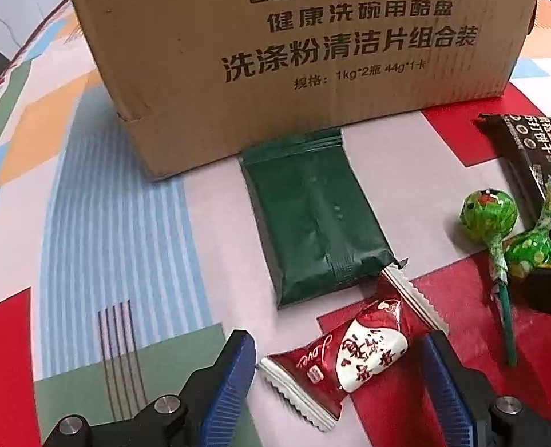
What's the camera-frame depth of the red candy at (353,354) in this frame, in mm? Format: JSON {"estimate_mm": 104}
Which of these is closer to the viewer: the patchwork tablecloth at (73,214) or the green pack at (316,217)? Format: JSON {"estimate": "green pack"}
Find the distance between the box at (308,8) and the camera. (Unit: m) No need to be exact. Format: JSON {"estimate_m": 0.12}
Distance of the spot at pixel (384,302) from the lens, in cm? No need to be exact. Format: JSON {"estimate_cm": 12}
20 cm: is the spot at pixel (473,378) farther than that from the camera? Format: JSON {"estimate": false}
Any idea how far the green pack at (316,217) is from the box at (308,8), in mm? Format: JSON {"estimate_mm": 88}
